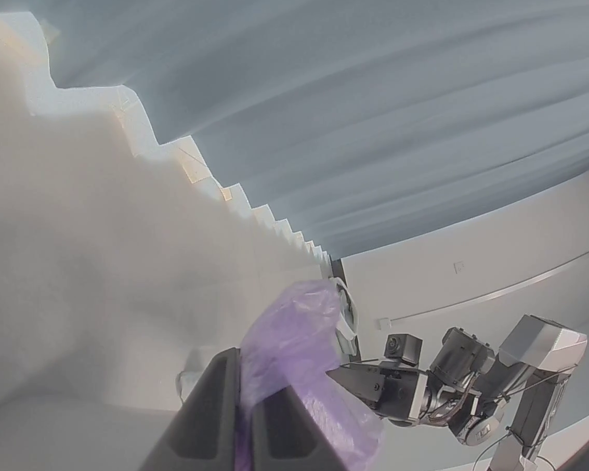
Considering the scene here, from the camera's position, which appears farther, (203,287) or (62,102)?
(203,287)

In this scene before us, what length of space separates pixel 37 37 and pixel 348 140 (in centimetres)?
59.3

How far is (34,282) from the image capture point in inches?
8.35

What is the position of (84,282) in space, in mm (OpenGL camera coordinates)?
(-267, -67, -281)

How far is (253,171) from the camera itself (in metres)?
0.619

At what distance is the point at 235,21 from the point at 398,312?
2066mm

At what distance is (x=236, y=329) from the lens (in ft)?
1.961

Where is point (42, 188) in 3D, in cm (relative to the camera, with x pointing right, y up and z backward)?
(-31.1, 5.4, -24.0)

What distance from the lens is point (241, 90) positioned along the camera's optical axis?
0.379 meters

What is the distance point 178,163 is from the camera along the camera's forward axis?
554mm

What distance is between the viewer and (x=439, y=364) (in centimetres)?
30.1

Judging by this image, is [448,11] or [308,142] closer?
[448,11]

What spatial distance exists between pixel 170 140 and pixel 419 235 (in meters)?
1.864

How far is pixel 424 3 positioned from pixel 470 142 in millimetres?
548

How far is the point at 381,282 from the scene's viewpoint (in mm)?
2043

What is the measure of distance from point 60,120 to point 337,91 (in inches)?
18.78

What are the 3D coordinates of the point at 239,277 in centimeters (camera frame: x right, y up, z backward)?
(-13.8, -10.9, -68.2)

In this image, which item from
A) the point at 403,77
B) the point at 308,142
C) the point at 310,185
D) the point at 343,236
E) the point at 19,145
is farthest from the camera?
the point at 343,236

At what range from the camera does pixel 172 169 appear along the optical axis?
1.748 ft

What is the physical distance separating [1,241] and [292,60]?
44.5cm

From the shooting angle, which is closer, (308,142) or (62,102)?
(62,102)

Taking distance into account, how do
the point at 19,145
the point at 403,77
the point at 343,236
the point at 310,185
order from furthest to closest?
the point at 343,236, the point at 310,185, the point at 403,77, the point at 19,145

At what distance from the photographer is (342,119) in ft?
1.690
